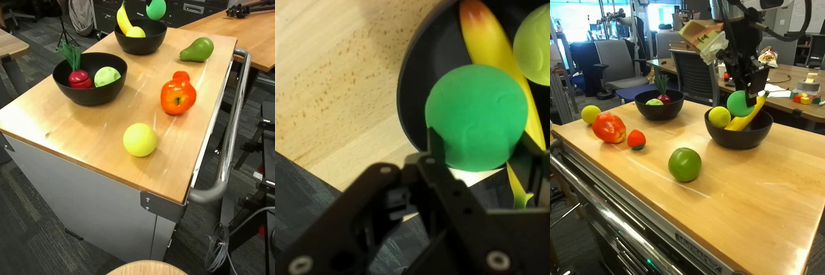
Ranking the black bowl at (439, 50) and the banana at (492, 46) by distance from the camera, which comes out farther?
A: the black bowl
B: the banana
A
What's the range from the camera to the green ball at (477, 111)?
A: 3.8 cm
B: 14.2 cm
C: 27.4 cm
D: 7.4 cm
B
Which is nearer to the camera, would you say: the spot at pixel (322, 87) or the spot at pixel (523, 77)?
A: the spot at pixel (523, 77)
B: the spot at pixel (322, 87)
A
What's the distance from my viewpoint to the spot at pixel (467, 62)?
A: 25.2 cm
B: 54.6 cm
A
